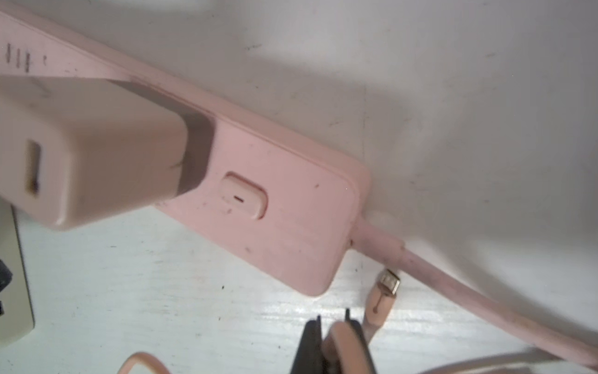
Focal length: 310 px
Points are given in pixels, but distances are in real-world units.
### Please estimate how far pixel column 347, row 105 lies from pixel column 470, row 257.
7.0 centimetres.

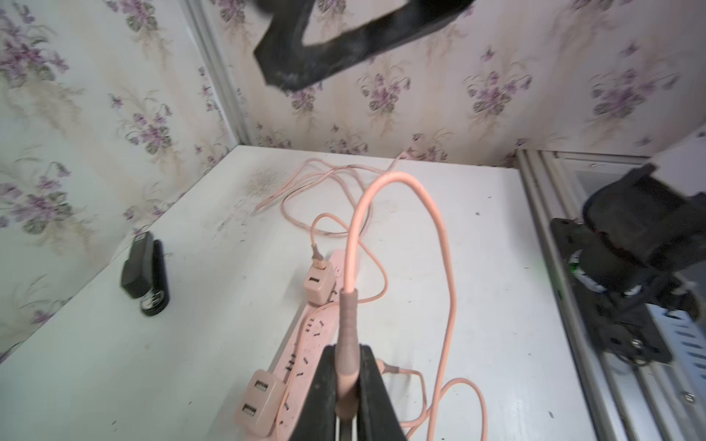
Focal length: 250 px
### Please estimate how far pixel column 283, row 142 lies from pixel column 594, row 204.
69.9 centimetres.

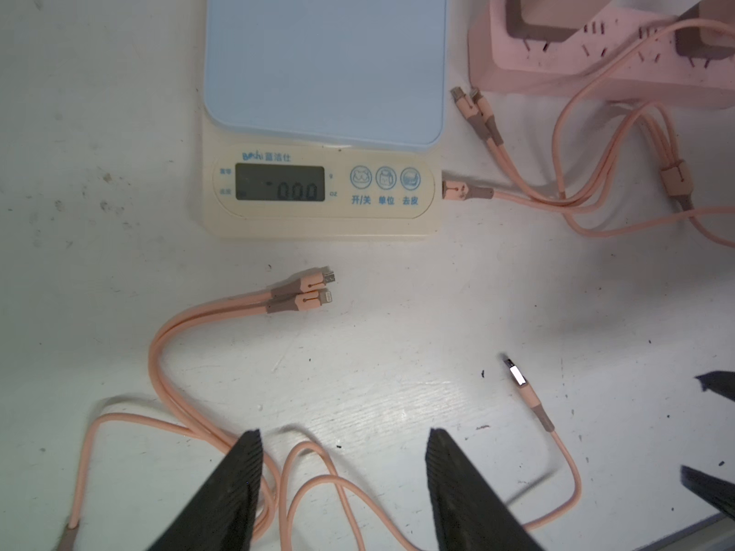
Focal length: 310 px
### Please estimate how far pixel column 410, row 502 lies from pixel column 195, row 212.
21.3 centimetres.

